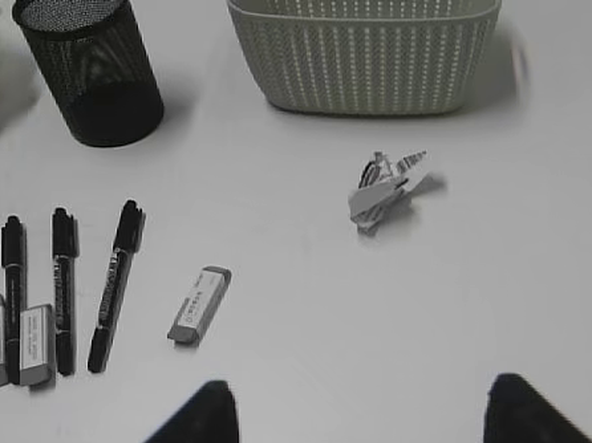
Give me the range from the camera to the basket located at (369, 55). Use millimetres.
I'd estimate 467 millimetres.
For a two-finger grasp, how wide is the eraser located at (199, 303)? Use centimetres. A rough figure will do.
Probably around 2 centimetres.
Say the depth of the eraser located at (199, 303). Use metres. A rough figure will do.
0.40 metres or so.
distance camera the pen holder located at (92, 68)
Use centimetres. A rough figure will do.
Estimated at 46 centimetres.
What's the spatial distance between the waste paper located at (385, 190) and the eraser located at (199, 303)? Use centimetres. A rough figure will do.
I'd say 14 centimetres.
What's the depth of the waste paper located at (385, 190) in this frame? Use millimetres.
I'd estimate 433 millimetres.
